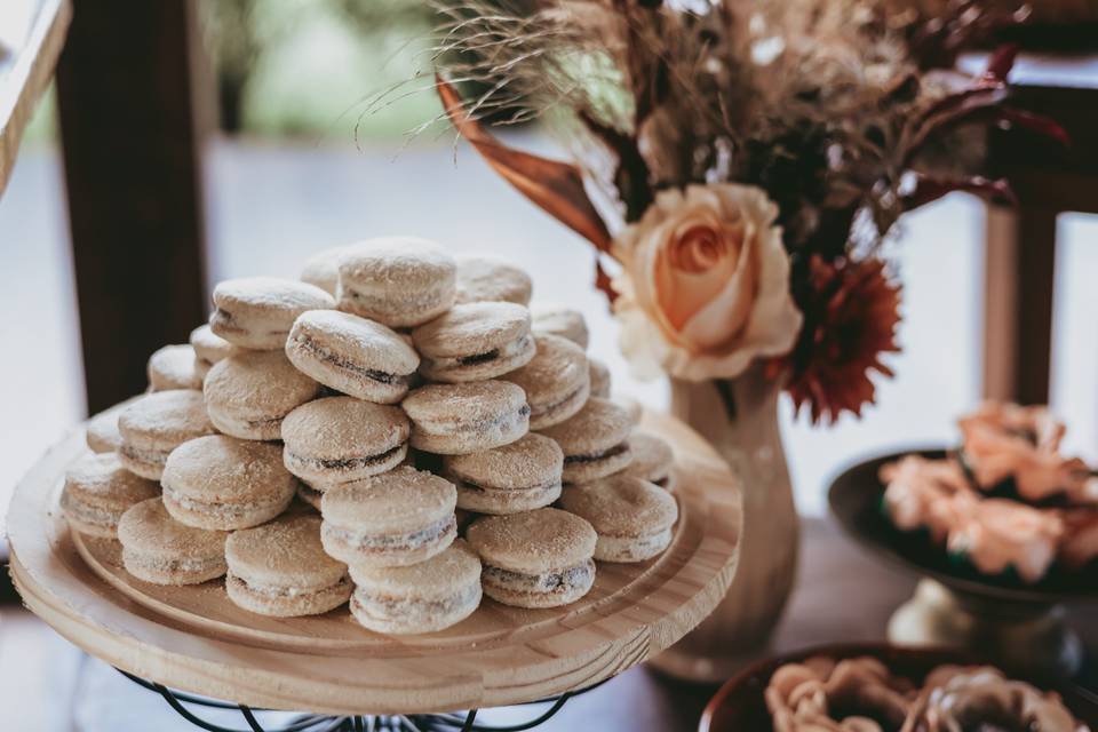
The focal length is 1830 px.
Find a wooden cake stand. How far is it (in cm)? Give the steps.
Position in the image: (351, 649)
Edges: (37, 614), (711, 609)
Span in the image = sqrt((711 - 37)**2 + (614 - 609)**2) = 674 px
Actual span ~ 26.9 cm
Depth = focal length * actual span / span in the image = 1830 * 26.9 / 674 = 73.0 cm
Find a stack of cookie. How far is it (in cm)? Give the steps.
Position in the image: (378, 448)
Edges: (71, 471), (666, 444)
Span in the image = sqrt((666 - 71)**2 + (471 - 444)**2) = 596 px
Actual span ~ 24.9 cm
Depth = focal length * actual span / span in the image = 1830 * 24.9 / 596 = 76.5 cm
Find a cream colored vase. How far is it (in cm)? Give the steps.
Position in the image: (762, 525)
Edges: (732, 674), (753, 367)
Span in the image = sqrt((753 - 732)**2 + (674 - 367)**2) = 308 px
Actual span ~ 16.3 cm
Depth = focal length * actual span / span in the image = 1830 * 16.3 / 308 = 96.8 cm
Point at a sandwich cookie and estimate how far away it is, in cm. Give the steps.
Position in the image: (389, 518)
Edges: (320, 530), (453, 508)
Span in the image = sqrt((453 - 320)**2 + (530 - 508)**2) = 135 px
Actual span ~ 5.4 cm
Depth = focal length * actual span / span in the image = 1830 * 5.4 / 135 = 73.2 cm
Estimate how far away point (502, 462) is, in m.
0.762
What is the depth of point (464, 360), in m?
0.773
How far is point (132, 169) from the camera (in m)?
1.155
